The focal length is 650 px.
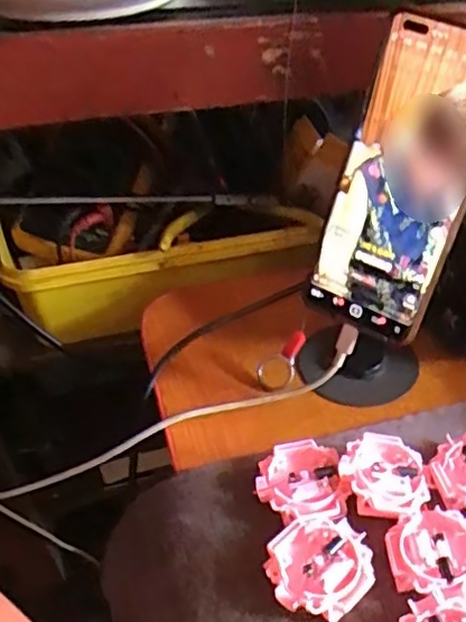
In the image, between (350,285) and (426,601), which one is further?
(350,285)

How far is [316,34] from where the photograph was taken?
1.468 ft

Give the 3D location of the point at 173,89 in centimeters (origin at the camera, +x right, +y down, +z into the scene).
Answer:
(-3.4, -13.3, 44.8)

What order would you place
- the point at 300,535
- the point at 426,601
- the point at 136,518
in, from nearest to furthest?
1. the point at 426,601
2. the point at 300,535
3. the point at 136,518

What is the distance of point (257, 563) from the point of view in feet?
1.052

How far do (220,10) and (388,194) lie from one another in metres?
0.159

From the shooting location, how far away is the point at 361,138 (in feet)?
1.266

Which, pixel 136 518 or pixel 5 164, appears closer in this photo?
pixel 136 518

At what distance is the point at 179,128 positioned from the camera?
59.1 cm

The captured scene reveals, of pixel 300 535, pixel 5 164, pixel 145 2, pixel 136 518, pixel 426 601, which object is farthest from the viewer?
pixel 5 164

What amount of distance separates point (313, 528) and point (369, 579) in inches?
1.57

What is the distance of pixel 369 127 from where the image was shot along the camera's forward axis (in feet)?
1.253

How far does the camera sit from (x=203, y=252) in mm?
545

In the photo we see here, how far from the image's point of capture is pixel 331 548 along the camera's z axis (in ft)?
1.029

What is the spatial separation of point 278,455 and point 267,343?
113mm

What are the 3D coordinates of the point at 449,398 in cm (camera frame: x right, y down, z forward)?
(14.4, 5.7, 41.3)

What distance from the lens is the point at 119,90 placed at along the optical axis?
1.476ft

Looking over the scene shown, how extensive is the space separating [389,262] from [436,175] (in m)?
0.053

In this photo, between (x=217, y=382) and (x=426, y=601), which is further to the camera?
(x=217, y=382)

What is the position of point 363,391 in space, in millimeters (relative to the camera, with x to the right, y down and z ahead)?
(88, 54, 425)

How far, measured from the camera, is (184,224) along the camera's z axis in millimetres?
575

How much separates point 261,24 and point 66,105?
13.0 centimetres

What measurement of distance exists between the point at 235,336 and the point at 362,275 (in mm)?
114
